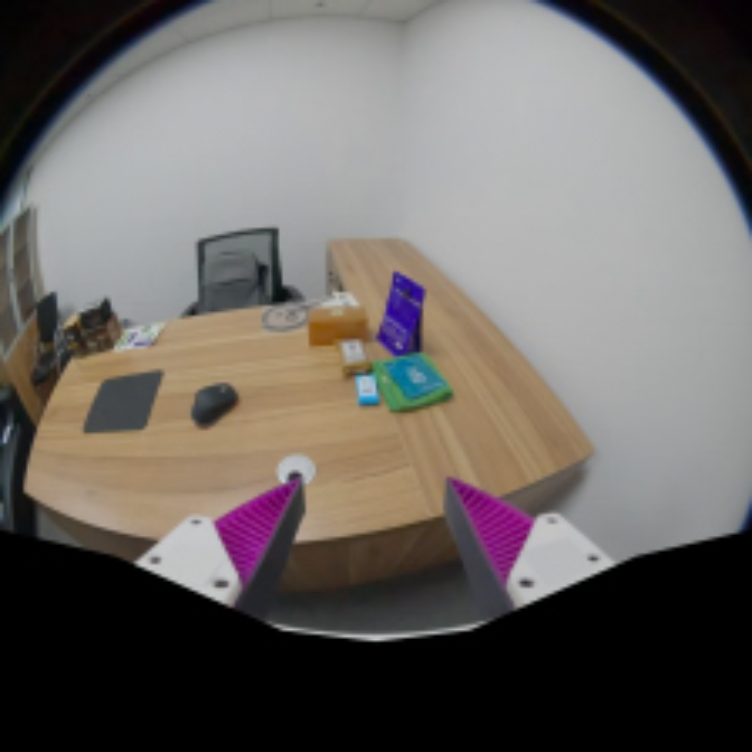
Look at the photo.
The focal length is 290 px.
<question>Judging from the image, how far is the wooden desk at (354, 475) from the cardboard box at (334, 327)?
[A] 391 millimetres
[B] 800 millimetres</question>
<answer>[A] 391 millimetres</answer>
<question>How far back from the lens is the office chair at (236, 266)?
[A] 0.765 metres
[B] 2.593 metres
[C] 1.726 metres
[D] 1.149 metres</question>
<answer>[D] 1.149 metres</answer>
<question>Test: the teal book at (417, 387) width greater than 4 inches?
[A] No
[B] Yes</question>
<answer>[B] Yes</answer>
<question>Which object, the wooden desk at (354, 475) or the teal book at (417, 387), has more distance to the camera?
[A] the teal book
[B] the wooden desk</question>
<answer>[A] the teal book</answer>
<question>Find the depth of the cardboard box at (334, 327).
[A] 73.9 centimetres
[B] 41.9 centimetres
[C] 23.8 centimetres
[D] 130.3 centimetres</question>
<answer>[A] 73.9 centimetres</answer>
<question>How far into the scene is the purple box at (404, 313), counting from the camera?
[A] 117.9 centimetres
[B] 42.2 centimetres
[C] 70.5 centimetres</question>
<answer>[C] 70.5 centimetres</answer>
